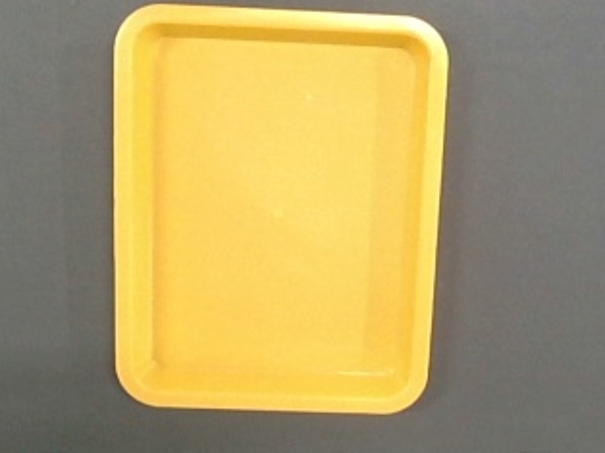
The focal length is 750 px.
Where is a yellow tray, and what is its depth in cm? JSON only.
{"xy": [280, 238], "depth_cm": 64.5}
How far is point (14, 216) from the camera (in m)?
0.64
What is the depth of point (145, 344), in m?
0.65
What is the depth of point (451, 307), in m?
0.66
